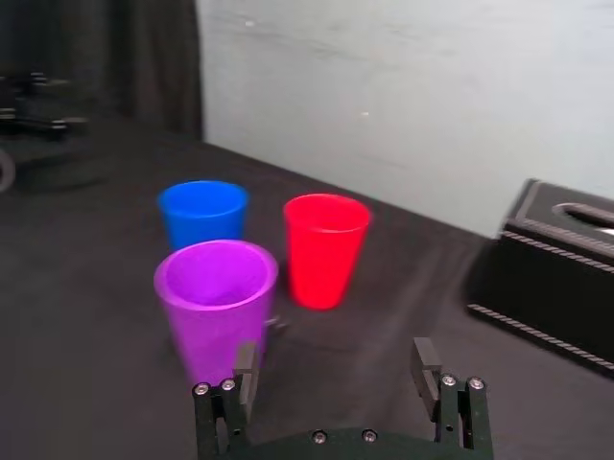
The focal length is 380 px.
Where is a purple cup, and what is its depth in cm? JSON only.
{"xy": [214, 285], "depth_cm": 25.0}
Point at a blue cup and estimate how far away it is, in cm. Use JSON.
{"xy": [184, 201], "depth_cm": 31.5}
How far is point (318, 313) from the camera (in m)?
0.31
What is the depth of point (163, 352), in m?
0.26
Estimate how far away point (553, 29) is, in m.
0.58
